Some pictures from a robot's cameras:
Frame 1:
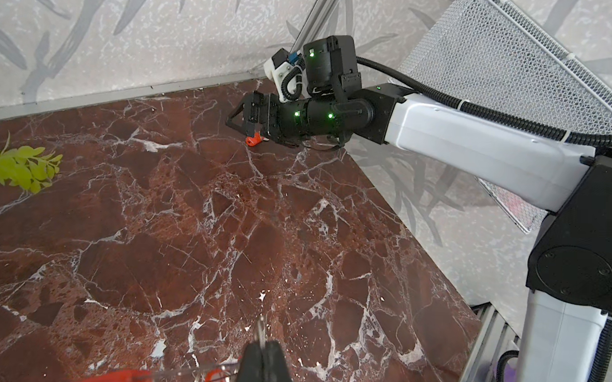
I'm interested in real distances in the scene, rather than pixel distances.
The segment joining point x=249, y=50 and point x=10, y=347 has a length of 65.0 centimetres.
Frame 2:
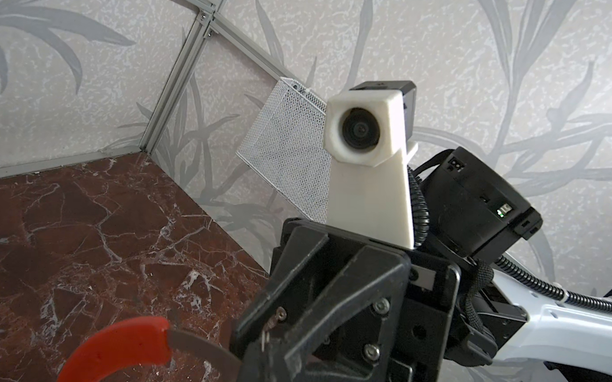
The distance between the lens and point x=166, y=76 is 70.4 centimetres.
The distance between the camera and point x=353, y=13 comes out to 62.7 centimetres.
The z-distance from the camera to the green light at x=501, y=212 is 21.0 centimetres.
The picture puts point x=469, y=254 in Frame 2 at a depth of 22.0 centimetres.
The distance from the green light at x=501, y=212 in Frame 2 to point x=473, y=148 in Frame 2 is 48.3 centimetres.
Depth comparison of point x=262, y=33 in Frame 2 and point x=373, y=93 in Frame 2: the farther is point x=262, y=33 in Frame 2.
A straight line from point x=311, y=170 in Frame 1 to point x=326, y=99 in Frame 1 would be 22.3 centimetres long.
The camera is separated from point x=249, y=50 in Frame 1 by 69.1 centimetres.
